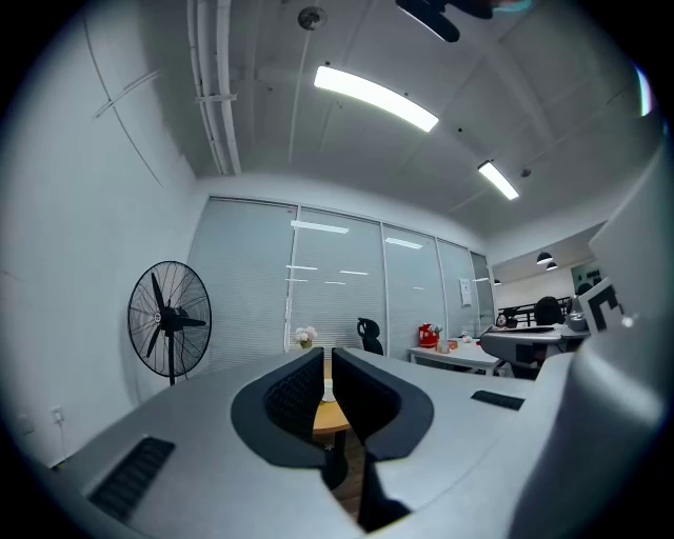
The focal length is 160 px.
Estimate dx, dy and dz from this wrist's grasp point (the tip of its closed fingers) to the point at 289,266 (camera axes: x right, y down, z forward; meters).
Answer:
(-0.486, -0.078, 1.493)

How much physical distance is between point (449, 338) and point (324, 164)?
10.716 ft

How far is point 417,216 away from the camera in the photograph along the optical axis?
2.479m

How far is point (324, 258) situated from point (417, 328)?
1511 millimetres

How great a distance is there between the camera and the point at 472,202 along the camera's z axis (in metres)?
3.052

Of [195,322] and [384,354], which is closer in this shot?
[195,322]

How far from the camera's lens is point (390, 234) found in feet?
7.074

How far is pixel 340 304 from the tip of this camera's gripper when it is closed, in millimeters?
1588

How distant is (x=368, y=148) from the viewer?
2.266 m

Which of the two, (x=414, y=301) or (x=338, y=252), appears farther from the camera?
(x=414, y=301)

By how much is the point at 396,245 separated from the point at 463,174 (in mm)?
2435

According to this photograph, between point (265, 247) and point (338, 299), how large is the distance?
3.087 ft

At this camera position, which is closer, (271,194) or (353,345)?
(353,345)

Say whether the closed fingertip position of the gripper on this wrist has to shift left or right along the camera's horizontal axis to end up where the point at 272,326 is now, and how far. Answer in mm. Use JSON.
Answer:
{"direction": "left", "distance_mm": 608}

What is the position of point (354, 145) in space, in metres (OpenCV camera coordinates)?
(0.311, -2.035, 2.220)

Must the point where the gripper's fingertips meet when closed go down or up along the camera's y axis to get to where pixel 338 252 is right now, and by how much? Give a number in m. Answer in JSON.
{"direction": "up", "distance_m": 0.251}

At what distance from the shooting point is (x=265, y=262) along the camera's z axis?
1541mm

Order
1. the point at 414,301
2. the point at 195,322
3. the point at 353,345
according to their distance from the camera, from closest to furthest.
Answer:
the point at 195,322 → the point at 353,345 → the point at 414,301

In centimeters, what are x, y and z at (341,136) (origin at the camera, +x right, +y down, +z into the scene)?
(10.0, -210.1, 207.6)

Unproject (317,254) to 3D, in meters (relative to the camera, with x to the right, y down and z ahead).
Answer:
(-0.197, -0.166, 1.734)

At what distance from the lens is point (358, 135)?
2051mm

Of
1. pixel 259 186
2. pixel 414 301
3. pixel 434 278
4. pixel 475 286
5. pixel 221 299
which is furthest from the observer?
pixel 475 286

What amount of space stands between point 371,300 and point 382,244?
0.771m

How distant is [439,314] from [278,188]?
9.261 ft

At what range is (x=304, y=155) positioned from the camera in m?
2.070

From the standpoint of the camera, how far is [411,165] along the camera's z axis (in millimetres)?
2496

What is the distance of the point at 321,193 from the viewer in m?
1.972
